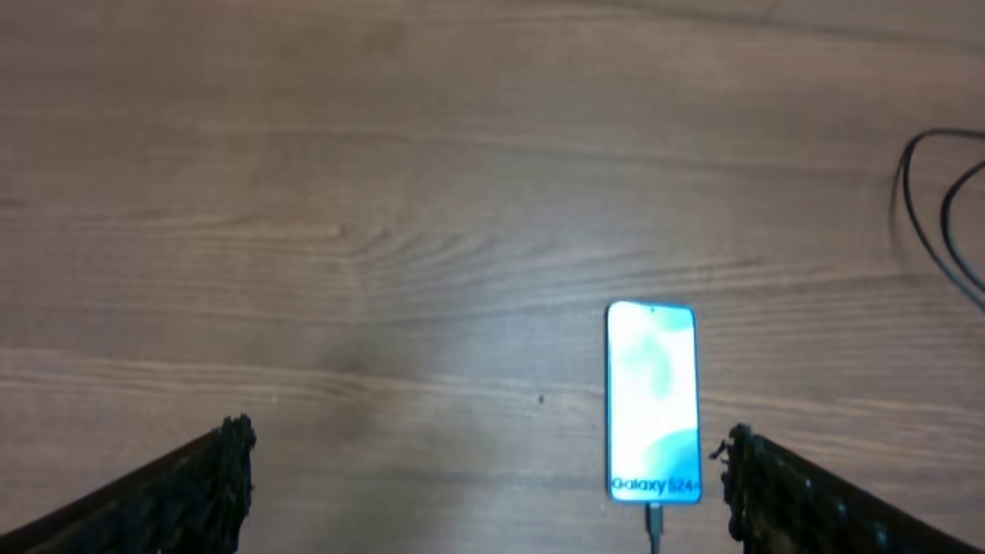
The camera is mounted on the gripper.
**Along the viewing direction, how far away is the phone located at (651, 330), in meters? Use a full sentence.**
Measured from the camera, the phone is 0.419 m away.

**is the phone left of the jaws
Return a boolean.**
False

